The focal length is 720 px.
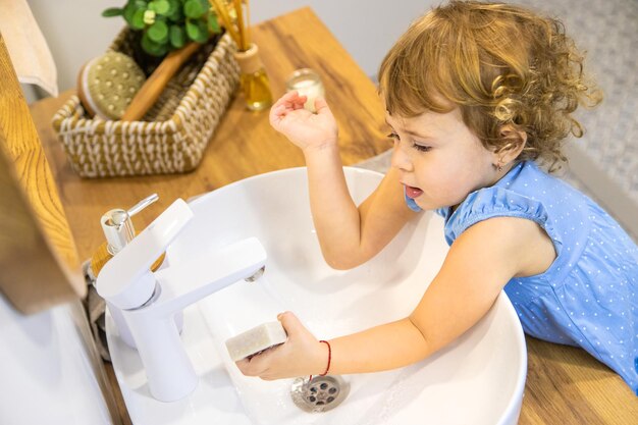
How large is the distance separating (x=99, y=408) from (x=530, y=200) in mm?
538

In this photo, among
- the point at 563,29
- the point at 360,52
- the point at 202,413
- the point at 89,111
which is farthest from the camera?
the point at 360,52

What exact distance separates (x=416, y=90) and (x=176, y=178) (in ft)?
1.90

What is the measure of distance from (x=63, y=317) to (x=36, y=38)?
49 centimetres

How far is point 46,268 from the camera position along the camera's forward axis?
441mm

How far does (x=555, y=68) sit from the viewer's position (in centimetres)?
88

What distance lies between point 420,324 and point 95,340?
45cm

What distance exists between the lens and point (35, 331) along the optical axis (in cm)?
58

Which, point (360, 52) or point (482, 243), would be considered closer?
point (482, 243)

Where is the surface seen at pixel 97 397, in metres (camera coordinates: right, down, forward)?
(-0.24, 0.20, 0.77)

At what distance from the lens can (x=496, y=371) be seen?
0.78 metres

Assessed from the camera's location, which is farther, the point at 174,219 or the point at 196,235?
the point at 196,235

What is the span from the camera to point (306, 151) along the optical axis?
1021mm

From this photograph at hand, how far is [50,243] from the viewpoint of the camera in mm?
427

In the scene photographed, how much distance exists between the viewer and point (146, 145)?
1.22 meters

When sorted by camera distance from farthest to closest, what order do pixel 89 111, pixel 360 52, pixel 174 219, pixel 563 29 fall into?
pixel 360 52, pixel 89 111, pixel 563 29, pixel 174 219

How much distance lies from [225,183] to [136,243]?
583 mm

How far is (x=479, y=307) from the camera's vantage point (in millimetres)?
813

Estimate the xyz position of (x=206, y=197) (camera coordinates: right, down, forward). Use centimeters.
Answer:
(-16, -2, 102)

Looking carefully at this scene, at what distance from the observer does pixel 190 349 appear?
35.5 inches

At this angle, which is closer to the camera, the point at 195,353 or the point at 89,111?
the point at 195,353

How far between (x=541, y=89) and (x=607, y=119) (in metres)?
1.67

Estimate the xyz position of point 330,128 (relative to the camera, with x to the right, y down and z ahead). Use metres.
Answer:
(0.02, -0.12, 1.02)
